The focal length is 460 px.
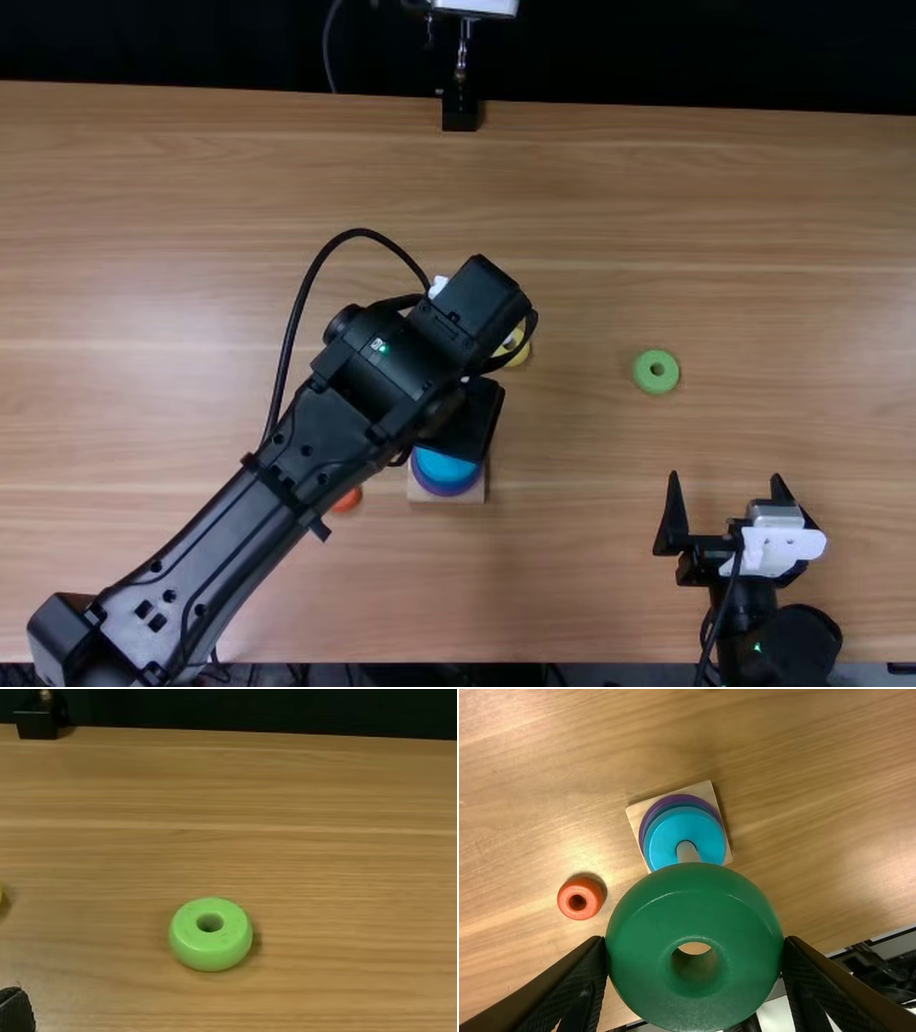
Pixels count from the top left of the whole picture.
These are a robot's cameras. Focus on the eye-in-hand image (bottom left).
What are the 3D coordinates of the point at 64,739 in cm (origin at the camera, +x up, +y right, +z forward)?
(14.8, -19.9, 55.7)

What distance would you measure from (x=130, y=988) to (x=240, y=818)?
202 millimetres

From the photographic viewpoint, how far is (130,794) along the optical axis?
455 millimetres

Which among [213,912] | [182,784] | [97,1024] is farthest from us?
[182,784]

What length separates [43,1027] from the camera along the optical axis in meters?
0.253

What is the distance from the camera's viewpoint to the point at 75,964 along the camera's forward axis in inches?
11.34

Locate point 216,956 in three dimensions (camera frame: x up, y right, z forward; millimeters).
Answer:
(-57, -7, 273)

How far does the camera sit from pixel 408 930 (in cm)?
31.4

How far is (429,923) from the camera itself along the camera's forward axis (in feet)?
1.050

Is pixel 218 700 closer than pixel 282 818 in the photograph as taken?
No

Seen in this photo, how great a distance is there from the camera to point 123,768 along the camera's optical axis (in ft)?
1.640

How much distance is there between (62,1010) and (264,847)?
0.202 metres

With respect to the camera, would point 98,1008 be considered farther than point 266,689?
No

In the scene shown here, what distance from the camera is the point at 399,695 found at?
623mm

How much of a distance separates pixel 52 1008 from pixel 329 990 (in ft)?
0.528

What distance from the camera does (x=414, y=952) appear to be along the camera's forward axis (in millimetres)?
299

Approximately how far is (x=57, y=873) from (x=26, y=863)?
0.032 metres
